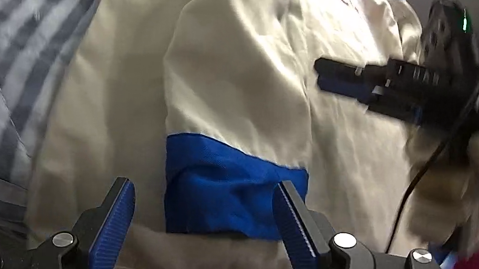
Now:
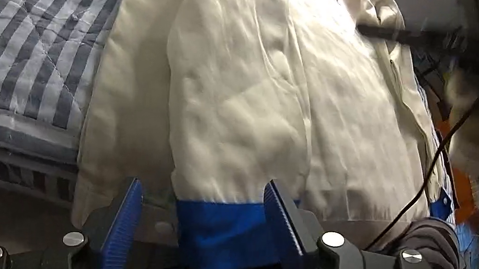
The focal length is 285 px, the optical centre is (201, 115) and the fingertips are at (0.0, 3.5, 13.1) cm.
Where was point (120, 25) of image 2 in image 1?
[96, 31]
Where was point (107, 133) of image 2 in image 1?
[61, 191]
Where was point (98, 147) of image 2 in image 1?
[47, 210]
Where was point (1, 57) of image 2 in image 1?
out of view
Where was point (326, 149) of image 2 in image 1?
[336, 198]
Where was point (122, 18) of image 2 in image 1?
[100, 21]
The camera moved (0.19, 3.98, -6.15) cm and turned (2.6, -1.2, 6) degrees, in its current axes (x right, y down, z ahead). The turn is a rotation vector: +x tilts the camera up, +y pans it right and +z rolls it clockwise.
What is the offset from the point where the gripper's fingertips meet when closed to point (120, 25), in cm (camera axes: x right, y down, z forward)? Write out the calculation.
Same point in image 1: (96, 31)
Lens distortion: too large to triangulate
Depth ~ 22.2 cm
Right of the camera ~ -6.7 cm
Down from the camera ~ -7.6 cm
From the fingertips = (right, down, depth) - fingertips = (-6.7, -7.6, 22.2) - (0.0, 3.5, 13.1) = (-6.7, -11.1, 9.1) cm
If I closed now, would that point be between the fingertips? no
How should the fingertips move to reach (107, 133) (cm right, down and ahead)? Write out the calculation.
Same point in image 1: (61, 191)
Lens distortion: too large to triangulate
Depth ~ 19.0 cm
Right of the camera ~ -6.5 cm
Down from the camera ~ 1.3 cm
From the fingertips = (right, down, depth) - fingertips = (-6.5, 1.3, 19.0) - (0.0, 3.5, 13.1) = (-6.5, -2.2, 5.9) cm
If I closed now, would that point be between the fingertips? no
